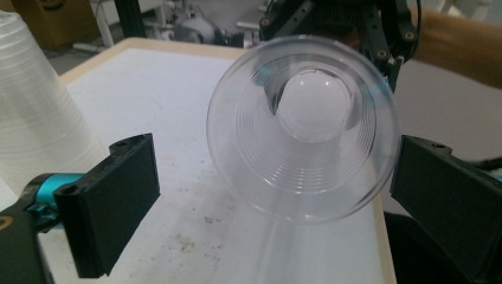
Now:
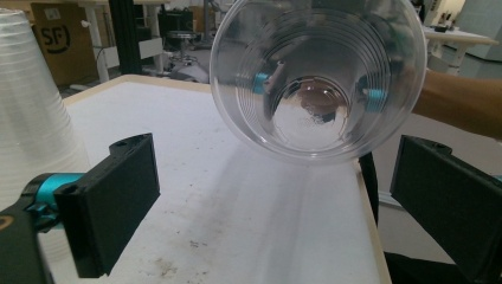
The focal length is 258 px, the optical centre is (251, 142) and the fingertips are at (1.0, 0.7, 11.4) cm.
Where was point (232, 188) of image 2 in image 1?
[241, 165]
